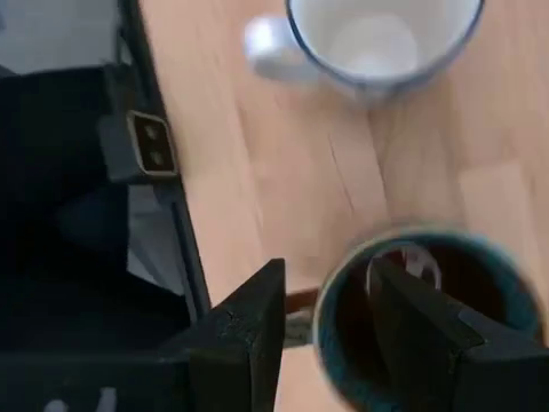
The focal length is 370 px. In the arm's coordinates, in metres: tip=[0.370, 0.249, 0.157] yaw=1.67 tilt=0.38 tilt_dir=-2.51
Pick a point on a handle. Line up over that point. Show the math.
Handle: at (278, 61)
Spot straight below the gripper: (355, 226)
Error right in the image ≈ -0.034 m
Error up in the image ≈ 0.088 m
Image right, in the arm's axes = (cos(yaw), sin(yaw)) = (cos(1.67), sin(1.67)) = (-0.099, 0.995)
Image up, in the arm's axes = (-sin(yaw), cos(yaw)) = (-0.995, -0.099)
Move = error right × image right + error up × image up = -0.034 × (-0.099, 0.995) + 0.088 × (-0.995, -0.099) = (-0.084, -0.043) m
Target = tip + move = (0.370, 0.249) + (-0.084, -0.043) = (0.286, 0.206) m
Length of the move = √((-0.084)² + (-0.043)²) = 0.094 m
Lined up before moving (within 0.02 m)? 0.094 ≥ 0.02, so no
